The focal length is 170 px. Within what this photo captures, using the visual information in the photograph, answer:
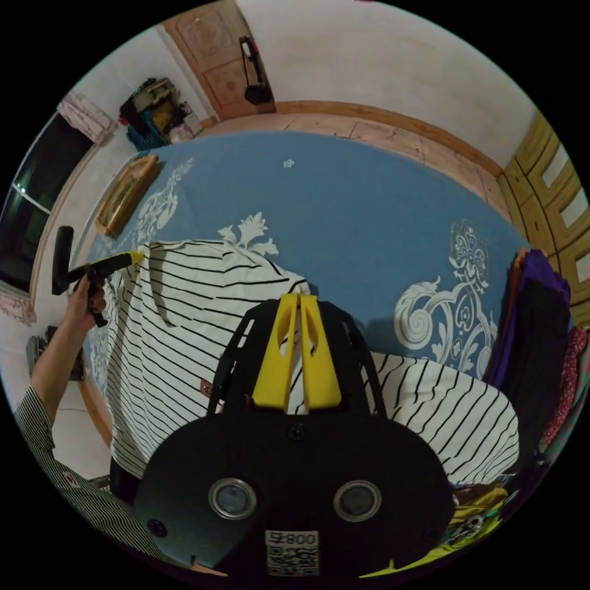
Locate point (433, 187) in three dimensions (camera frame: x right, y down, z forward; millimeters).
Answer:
(338, -276, 288)

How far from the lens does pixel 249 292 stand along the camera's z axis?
30.7cm

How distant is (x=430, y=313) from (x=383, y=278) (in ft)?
0.36

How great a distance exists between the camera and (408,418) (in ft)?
0.69

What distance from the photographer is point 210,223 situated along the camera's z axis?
371mm

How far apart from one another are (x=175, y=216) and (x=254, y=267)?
1.193 ft

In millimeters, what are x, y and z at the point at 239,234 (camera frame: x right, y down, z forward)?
(-125, -141, 346)

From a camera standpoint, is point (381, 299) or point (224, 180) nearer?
point (381, 299)

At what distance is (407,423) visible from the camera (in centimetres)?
20.4

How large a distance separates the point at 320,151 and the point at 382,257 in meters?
0.34

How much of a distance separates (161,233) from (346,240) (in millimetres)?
532

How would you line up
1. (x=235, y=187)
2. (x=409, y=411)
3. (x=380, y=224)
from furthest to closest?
1. (x=235, y=187)
2. (x=380, y=224)
3. (x=409, y=411)

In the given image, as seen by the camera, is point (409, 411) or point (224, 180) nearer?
point (409, 411)

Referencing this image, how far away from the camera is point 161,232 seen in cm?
41.1

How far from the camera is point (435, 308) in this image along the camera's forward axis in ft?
0.83

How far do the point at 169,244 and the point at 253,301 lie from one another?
1.053ft

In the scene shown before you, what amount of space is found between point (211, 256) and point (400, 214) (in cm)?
41.2

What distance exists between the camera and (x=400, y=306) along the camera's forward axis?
26.6cm

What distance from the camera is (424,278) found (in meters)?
0.27

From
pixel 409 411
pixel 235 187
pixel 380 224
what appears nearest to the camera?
pixel 409 411

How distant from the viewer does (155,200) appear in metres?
0.47

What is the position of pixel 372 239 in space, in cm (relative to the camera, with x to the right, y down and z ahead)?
(14.2, -11.2, 29.4)

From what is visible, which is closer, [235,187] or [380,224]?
[380,224]
